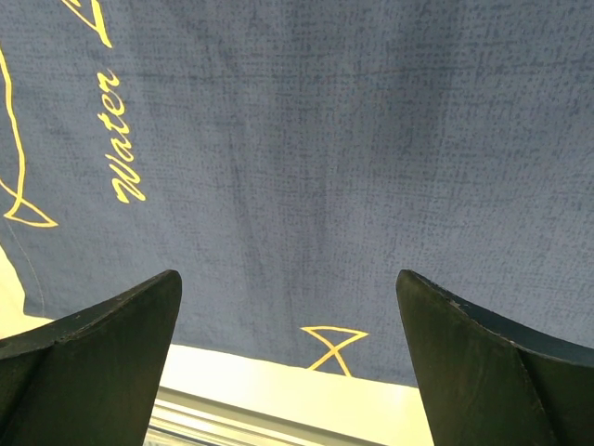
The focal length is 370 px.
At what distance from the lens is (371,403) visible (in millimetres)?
312

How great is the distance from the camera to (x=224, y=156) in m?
0.212

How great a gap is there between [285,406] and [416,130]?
11.37 inches

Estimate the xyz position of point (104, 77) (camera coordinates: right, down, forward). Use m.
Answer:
(-0.110, -0.085, 0.206)

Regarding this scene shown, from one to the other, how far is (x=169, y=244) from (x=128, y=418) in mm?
173

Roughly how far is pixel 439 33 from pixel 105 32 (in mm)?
169

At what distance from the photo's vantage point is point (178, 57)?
18.7 cm

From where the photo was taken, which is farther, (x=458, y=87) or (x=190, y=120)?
(x=190, y=120)

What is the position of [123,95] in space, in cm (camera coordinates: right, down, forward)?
(-10.0, -7.6, 20.9)

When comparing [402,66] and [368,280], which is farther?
[368,280]

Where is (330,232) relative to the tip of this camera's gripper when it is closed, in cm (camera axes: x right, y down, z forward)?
(2.4, -1.6, 7.4)

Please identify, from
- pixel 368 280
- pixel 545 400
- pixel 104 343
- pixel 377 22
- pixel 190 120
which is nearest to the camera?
pixel 545 400

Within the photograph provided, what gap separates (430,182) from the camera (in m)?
0.190

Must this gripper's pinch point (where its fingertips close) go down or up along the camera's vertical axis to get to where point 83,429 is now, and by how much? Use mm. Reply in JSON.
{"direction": "down", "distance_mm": 25}

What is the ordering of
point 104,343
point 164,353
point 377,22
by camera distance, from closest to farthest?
point 104,343 → point 164,353 → point 377,22

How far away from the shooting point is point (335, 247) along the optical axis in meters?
0.228

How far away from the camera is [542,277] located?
0.205 m

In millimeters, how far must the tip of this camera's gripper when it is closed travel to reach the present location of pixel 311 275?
99

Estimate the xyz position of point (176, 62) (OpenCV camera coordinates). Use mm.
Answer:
(-63, -85, 189)

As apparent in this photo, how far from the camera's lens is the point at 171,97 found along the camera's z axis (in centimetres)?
20.0

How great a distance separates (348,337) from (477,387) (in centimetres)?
19.2

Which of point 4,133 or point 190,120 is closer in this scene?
point 190,120

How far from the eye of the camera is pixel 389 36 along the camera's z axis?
15.9 centimetres

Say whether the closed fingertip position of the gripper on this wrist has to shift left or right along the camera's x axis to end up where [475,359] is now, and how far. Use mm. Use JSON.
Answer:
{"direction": "right", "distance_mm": 46}

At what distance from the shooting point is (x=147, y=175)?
0.771 ft

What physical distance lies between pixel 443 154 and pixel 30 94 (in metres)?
0.249
